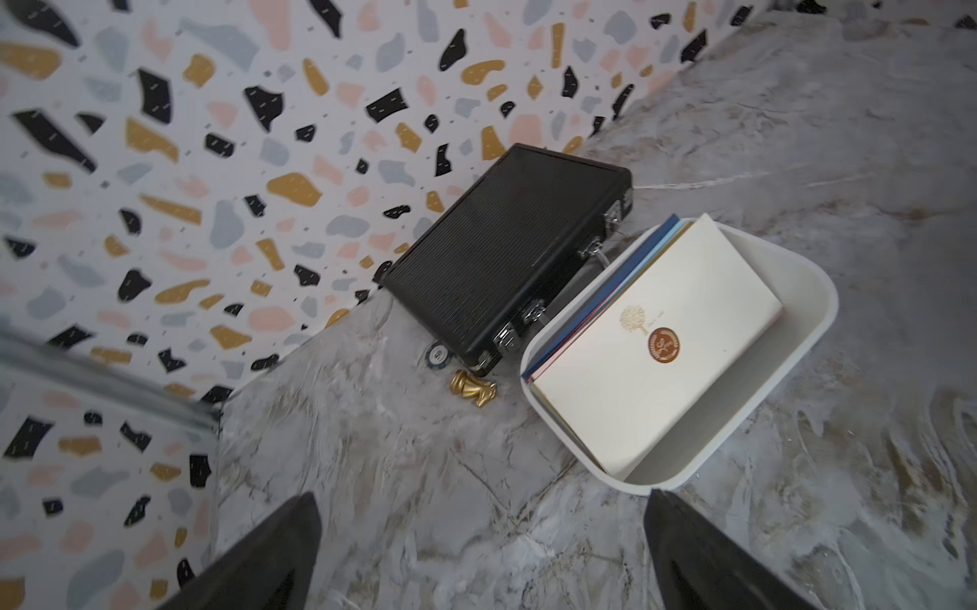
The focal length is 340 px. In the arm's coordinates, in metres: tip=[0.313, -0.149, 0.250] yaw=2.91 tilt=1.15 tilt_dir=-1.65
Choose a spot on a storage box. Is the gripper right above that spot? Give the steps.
Storage box: at (809, 295)
Going straight down, the gripper lands at: (580, 567)
Error right in the picture ≈ 0.216 m
Error up in the picture ≈ 0.163 m
Picture right, in the arm's axes = (cos(yaw), sin(yaw)) = (cos(2.91), sin(2.91)) = (-0.973, 0.230)
Picture up, in the arm's axes = (-sin(yaw), cos(yaw)) = (-0.230, -0.973)
Move = error right × picture right + error up × picture up = 0.216 × (-0.973, 0.230) + 0.163 × (-0.230, -0.973) = (-0.248, -0.109) m
Goal = tip + move = (0.313, -0.149) + (-0.248, -0.109) = (0.065, -0.258) m
Length of the move = √((-0.248)² + (-0.109)²) = 0.271 m
Lined up (within 0.02 m)? 0.271 ≥ 0.02, so no
